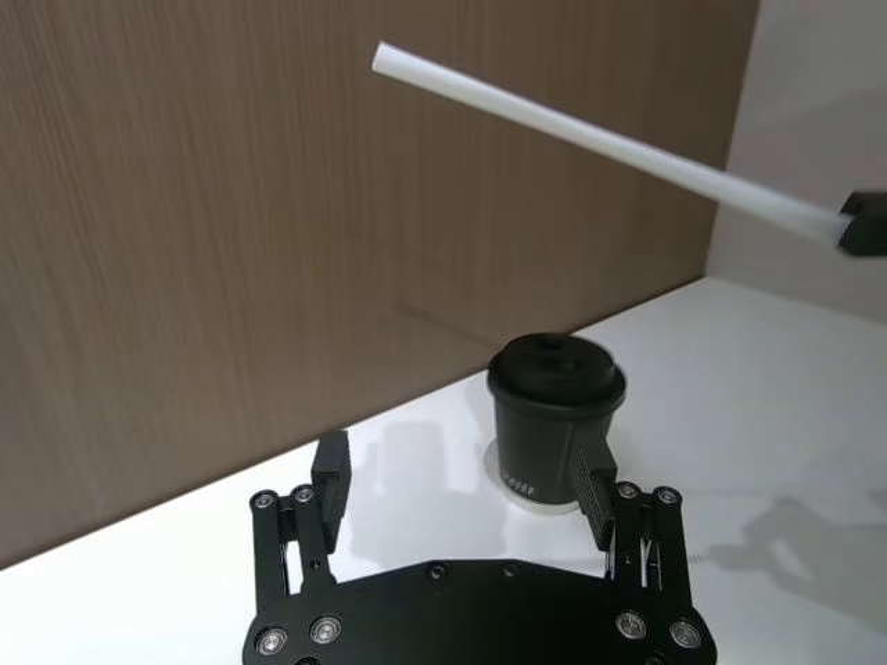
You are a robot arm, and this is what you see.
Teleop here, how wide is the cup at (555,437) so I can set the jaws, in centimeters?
around 6.9 centimeters
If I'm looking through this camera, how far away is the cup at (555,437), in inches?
around 12.6 inches
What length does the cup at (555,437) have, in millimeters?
around 109 millimeters
